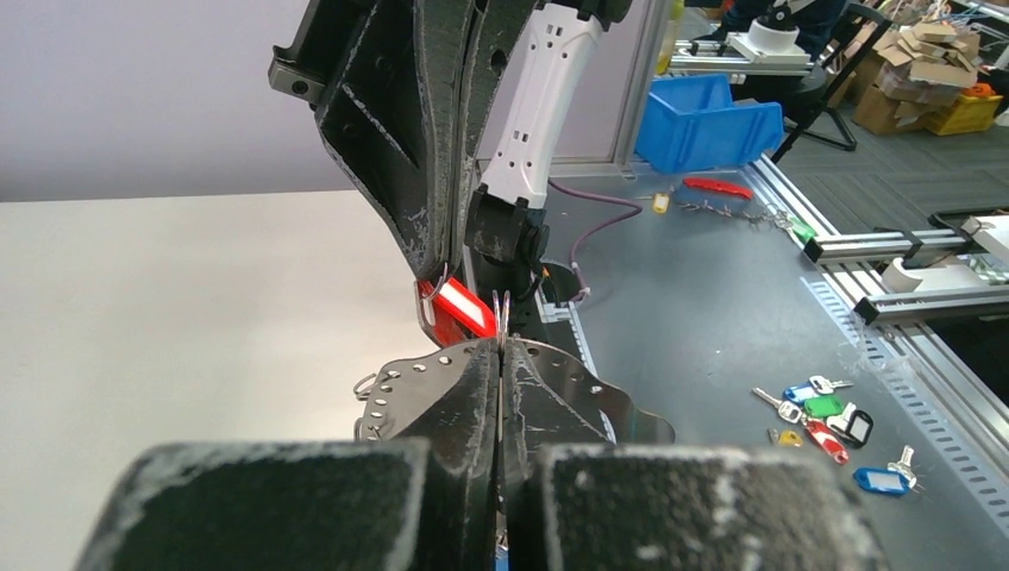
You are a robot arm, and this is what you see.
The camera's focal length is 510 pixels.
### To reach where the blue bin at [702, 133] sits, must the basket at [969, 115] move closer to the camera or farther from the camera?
closer

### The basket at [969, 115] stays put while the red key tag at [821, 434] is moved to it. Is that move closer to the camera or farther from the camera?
farther

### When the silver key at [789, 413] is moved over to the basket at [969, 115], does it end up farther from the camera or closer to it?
farther

